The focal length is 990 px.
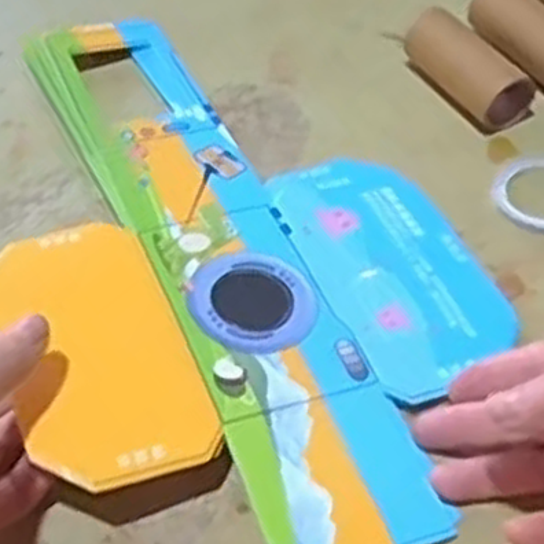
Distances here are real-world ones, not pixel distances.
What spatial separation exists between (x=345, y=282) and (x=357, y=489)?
0.101 metres

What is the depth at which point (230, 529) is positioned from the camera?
387mm

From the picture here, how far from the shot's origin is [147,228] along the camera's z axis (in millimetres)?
455

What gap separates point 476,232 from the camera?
48.5 cm

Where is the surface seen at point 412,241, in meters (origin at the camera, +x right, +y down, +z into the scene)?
(0.066, -0.015, 0.469)

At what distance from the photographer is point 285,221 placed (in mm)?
469

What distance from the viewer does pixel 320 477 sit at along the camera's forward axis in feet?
1.254

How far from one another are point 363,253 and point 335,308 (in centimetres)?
3.8

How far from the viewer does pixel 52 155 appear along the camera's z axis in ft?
1.726

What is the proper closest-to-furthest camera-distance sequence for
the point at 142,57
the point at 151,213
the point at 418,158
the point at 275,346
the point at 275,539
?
the point at 275,539
the point at 275,346
the point at 151,213
the point at 418,158
the point at 142,57

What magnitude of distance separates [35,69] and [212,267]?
0.192 metres

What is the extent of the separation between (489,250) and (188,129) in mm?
163

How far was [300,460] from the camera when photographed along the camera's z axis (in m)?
0.384

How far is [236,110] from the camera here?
0.542m

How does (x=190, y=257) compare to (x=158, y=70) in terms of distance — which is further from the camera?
(x=158, y=70)

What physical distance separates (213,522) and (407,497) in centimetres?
7.6

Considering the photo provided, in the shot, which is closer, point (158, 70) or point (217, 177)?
point (217, 177)

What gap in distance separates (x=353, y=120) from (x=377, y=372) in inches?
6.78

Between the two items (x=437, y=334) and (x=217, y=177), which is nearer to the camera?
(x=437, y=334)

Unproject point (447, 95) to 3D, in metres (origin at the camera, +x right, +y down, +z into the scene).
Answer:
(0.094, -0.095, 0.541)

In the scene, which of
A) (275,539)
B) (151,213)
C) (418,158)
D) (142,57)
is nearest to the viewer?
(275,539)

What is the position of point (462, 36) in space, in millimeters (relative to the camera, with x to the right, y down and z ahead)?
(103, -128, 543)

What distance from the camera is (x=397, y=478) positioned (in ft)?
1.282
